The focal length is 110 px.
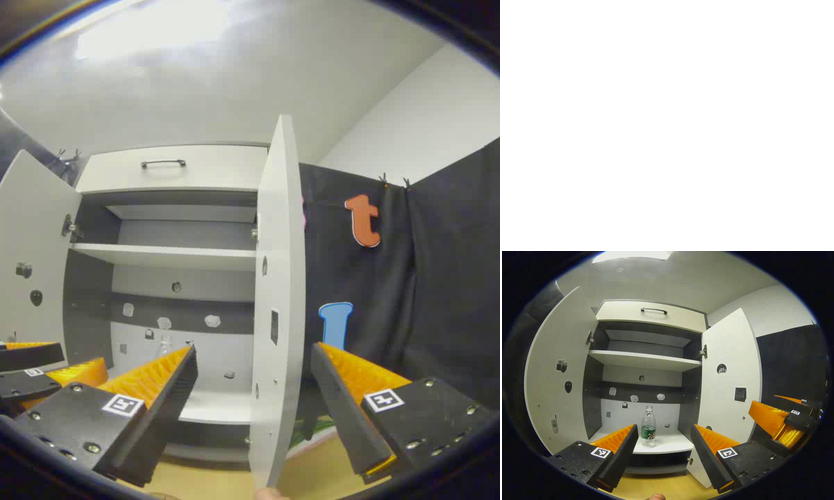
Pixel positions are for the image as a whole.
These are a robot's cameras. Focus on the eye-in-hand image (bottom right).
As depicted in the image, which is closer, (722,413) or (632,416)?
(722,413)

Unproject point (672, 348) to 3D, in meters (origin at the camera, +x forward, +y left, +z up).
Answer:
(0.680, -0.028, 0.198)

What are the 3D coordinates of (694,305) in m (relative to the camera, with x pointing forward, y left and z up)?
(1.478, -0.460, 1.334)

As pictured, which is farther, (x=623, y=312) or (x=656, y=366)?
(x=656, y=366)

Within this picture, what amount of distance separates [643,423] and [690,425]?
0.780 feet

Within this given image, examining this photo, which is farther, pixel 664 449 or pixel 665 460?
pixel 665 460

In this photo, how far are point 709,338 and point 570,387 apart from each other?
0.520 metres

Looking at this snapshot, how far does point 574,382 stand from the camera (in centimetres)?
24.9

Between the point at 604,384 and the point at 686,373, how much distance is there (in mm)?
506

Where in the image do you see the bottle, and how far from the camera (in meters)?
(648,426), 0.399 meters

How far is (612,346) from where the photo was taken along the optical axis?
0.607 meters

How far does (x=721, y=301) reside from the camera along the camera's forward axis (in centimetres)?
122.3

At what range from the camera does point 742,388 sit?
0.758ft

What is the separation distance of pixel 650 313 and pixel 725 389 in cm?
43.2

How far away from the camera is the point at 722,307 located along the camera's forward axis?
1387 mm

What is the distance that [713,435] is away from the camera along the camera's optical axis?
10.3 centimetres

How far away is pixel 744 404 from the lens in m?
0.215

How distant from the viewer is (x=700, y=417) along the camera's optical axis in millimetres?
392
